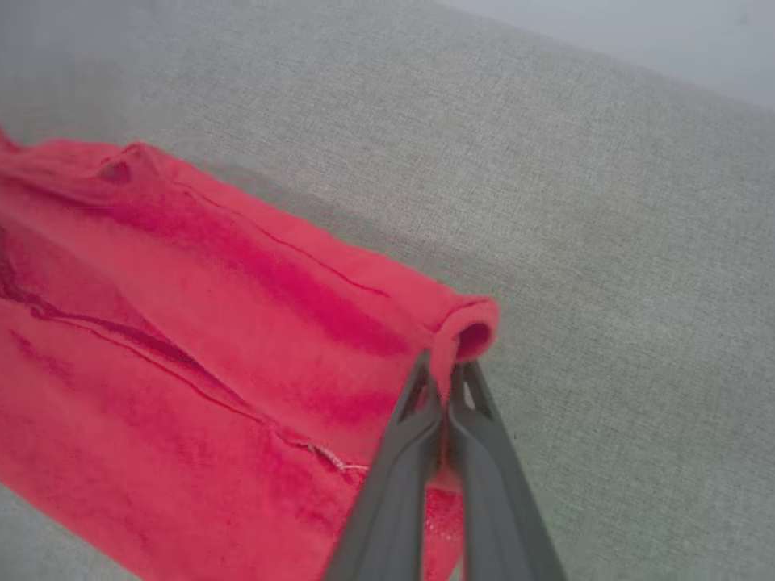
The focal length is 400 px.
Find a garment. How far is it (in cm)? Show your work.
Location: (169, 364)
Endpoints: (76, 532), (230, 187)
Size in the image = √((230 − 76)² + (532 − 187)²) = 378 px
Real size ≈ 17.8 cm
Distance = focal length × real size / size in the image = 400 × 17.8 / 378 = 18.8 cm
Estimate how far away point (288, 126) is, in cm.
24.4
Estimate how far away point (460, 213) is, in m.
0.222
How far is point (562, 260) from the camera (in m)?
0.213
